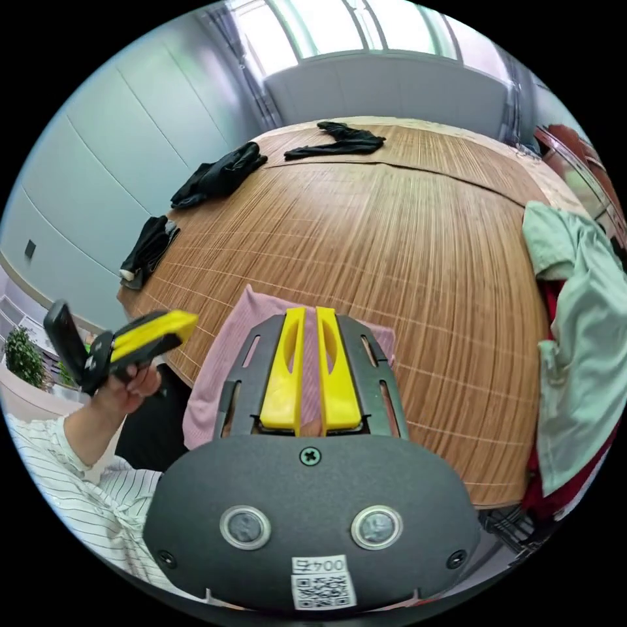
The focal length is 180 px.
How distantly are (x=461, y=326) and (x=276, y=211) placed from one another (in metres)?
0.593

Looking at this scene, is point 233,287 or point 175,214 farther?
point 175,214

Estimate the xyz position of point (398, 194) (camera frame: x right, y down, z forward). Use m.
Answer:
(0.249, -0.364, 0.436)

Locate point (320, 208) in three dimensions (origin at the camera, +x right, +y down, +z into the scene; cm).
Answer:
(1.7, -32.2, 48.3)

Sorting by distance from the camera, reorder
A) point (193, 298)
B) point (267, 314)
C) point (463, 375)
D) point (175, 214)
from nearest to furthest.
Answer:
point (463, 375), point (267, 314), point (193, 298), point (175, 214)

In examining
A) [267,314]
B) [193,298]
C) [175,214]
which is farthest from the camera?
[175,214]

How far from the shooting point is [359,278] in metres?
0.362

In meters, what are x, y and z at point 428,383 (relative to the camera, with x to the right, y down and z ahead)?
(0.186, 0.106, 0.252)

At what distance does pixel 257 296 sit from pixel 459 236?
1.653ft

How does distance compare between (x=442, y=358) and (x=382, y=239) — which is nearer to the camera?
(x=442, y=358)

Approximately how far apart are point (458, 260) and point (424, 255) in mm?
84

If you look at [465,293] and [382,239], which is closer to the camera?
[465,293]

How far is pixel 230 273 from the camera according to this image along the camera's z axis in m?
0.467

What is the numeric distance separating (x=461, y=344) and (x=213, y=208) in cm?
103.5

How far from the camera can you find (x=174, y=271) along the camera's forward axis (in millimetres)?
582

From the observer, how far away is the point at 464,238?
13.13 inches

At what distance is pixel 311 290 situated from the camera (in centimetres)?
37.9

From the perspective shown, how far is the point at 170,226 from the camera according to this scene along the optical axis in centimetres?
69.9

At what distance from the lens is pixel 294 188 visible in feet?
1.857

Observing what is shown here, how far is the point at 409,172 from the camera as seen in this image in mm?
467

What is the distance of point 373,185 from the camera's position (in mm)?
475

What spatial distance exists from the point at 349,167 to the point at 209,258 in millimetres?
611

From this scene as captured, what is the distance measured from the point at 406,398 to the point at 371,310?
0.165 meters
